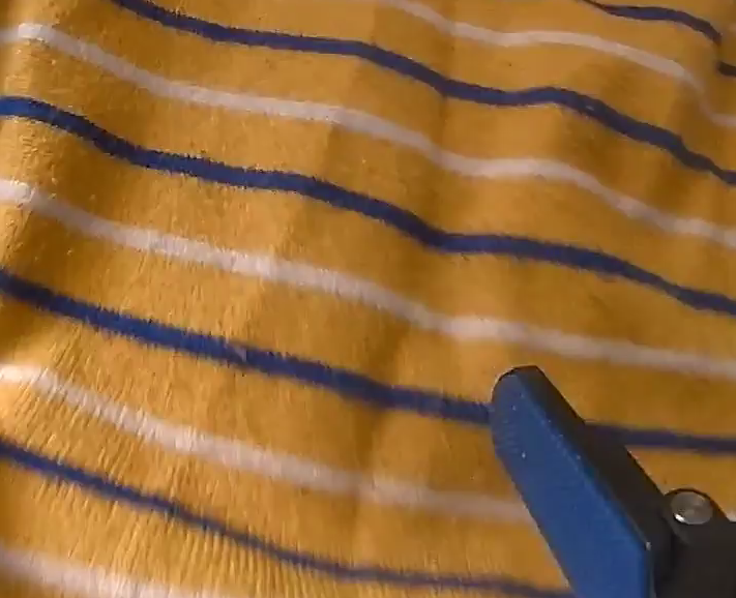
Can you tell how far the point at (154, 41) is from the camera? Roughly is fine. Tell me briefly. It's roughly 0.14 m from the lens.
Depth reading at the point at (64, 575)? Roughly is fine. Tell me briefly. I'd estimate 0.11 m.
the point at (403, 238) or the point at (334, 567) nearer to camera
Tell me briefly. Should be the point at (334, 567).
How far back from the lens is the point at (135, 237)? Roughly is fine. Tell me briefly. Roughly 0.13 m from the viewpoint.
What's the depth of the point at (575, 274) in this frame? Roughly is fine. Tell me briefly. Roughly 0.15 m from the viewpoint.
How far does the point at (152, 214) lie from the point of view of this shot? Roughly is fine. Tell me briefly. I'd say 0.13 m.
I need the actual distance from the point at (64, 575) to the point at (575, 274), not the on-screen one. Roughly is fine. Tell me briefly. Around 0.13 m, point to point.
